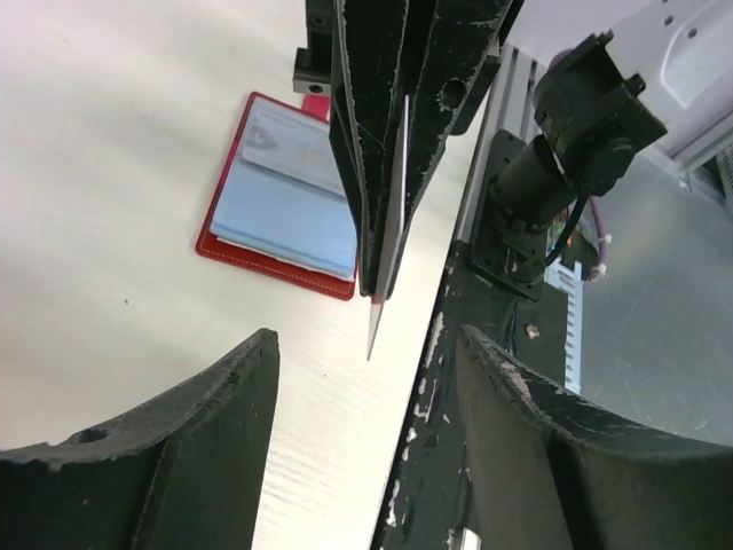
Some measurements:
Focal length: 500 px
Question: Of the two sideways gaps around the red card holder at 214,249, is the gap to the left border the smaller one?
Answer: Yes

Question: From which side should air be blown at the red card holder at 214,249 to move it away from the photo's middle, left or right?
Answer: Right

